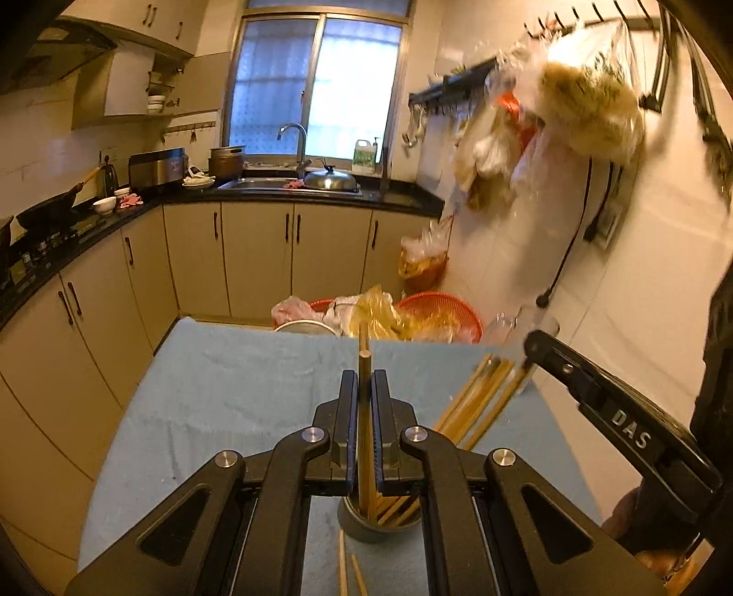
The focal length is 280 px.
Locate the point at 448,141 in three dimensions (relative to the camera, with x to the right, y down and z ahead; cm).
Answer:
(40.3, -78.4, 114.5)

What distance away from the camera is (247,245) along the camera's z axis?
1.297 m

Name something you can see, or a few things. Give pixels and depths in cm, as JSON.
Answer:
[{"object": "holder", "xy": [378, 523], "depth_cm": 18.3}]

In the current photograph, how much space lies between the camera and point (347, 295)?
1.508m

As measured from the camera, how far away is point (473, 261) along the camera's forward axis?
3.278 ft

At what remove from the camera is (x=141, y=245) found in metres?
0.981

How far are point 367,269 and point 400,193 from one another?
500 millimetres

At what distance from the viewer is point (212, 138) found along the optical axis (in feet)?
4.569

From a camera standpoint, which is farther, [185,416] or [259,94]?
[259,94]

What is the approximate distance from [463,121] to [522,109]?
57.2cm

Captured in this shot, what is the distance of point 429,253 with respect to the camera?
1136 mm

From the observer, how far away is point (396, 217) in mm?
1290

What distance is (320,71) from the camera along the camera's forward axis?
1.352 metres

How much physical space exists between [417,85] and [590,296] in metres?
1.656

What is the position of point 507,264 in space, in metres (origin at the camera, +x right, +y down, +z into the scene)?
(0.438, -0.126, 0.781)

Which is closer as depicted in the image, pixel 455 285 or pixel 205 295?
pixel 455 285

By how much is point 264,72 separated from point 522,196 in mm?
1847

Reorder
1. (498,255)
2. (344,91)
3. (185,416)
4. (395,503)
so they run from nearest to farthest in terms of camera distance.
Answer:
(395,503) < (185,416) < (498,255) < (344,91)
